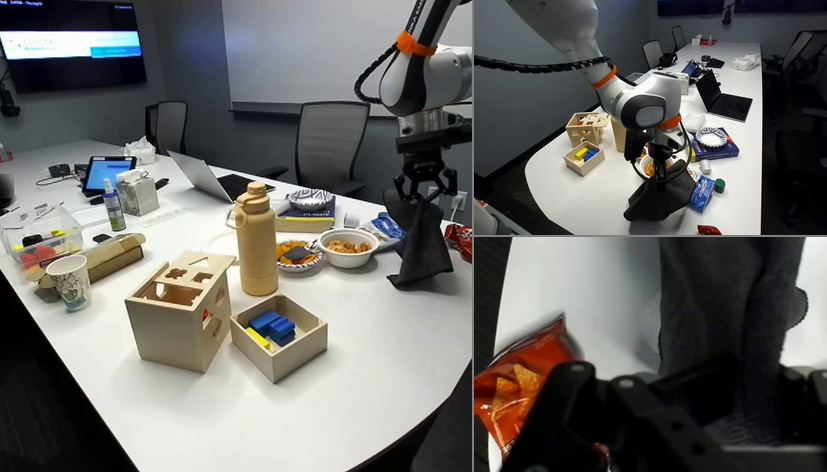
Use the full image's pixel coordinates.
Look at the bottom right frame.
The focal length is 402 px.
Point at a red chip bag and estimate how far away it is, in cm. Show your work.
Pixel: (520, 376)
Opposite edges: (484, 425), (561, 315)
Size in the image = √((561 − 484)² + (425 − 315)²) = 134 px
Real size ≈ 11.4 cm
Distance from the camera = focal length × real size ÷ size in the image = 402 × 11.4 ÷ 134 = 34.2 cm
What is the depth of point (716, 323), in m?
0.154
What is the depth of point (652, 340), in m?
0.339
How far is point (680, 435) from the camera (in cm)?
9.0
